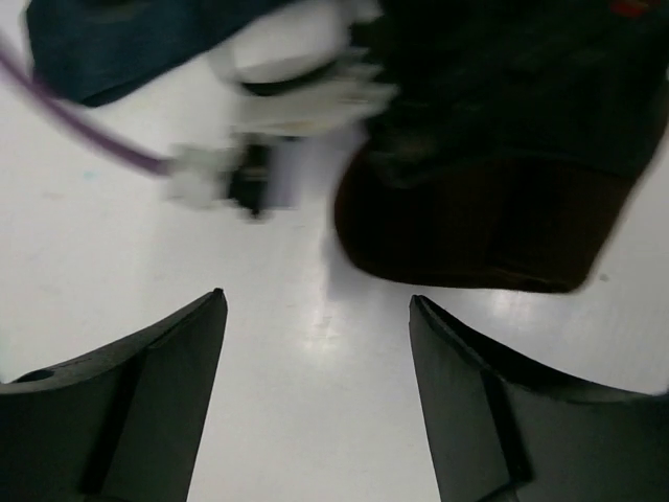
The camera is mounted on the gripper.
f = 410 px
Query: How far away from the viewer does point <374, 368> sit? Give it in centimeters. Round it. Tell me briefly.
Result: From the viewpoint of this photo, point <374, 368> is 24 cm away.
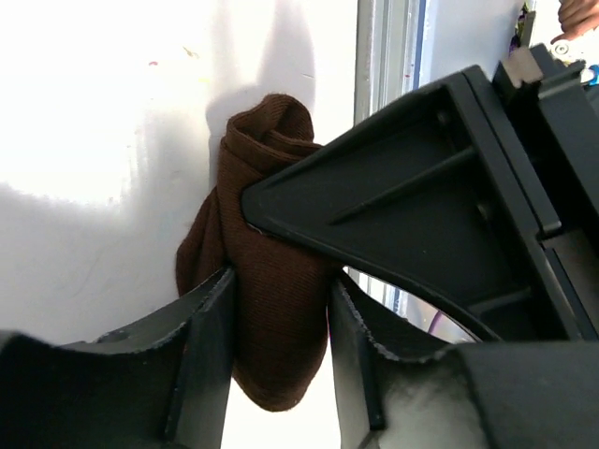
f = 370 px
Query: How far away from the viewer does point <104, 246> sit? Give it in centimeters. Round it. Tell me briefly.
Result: From the viewpoint of this photo, point <104, 246> is 11 cm away.
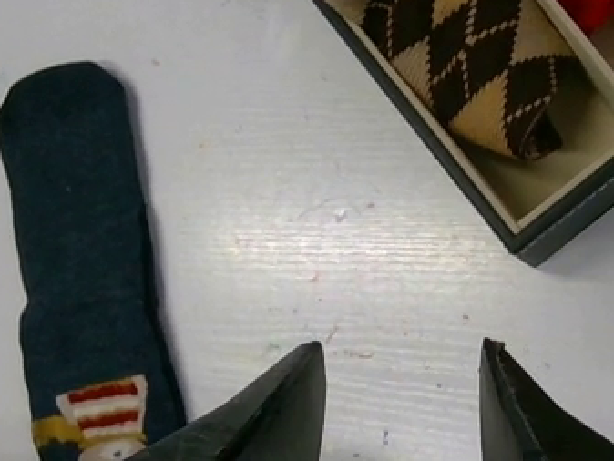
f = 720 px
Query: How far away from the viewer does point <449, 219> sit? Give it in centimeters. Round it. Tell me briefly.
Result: From the viewpoint of this photo, point <449, 219> is 31 cm away.
